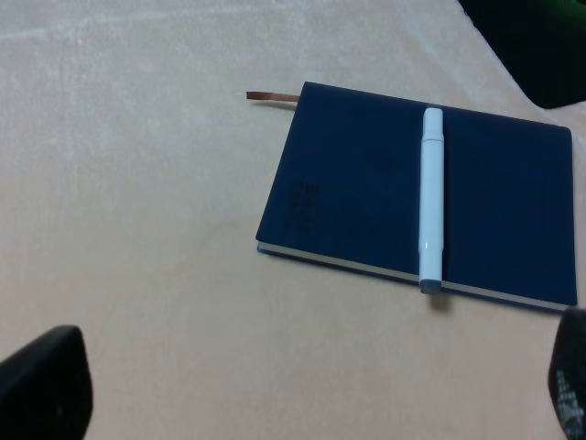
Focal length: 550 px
(1) Current distance from fingertips to the notebook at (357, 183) (inches)?
Solution: 11.0
